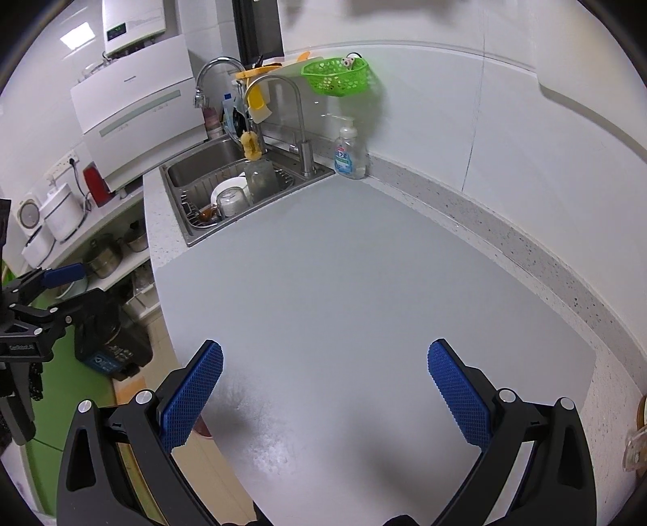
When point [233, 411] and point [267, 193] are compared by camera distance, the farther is point [267, 193].
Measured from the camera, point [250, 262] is 41.0 cm away.
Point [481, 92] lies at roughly 25.2 cm from the camera.
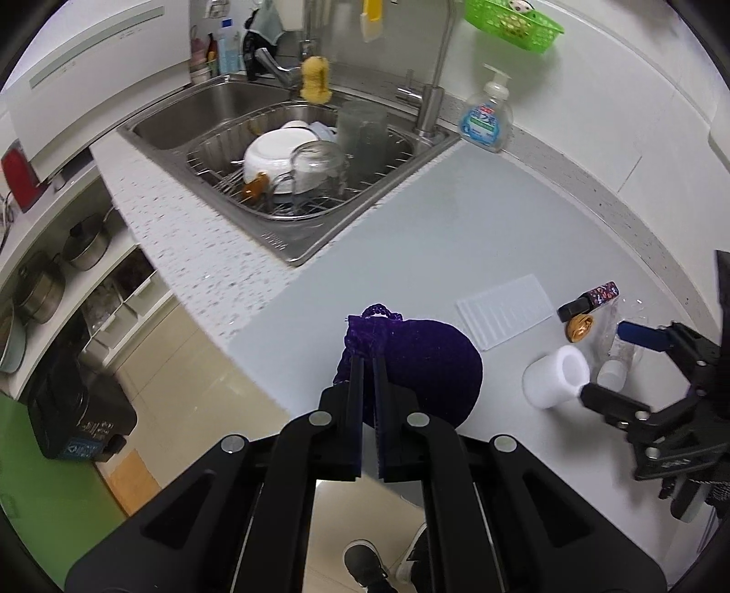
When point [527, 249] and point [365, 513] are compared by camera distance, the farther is point [365, 513].
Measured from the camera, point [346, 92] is 50.4 cm away.
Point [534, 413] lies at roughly 19.1 cm from the camera.
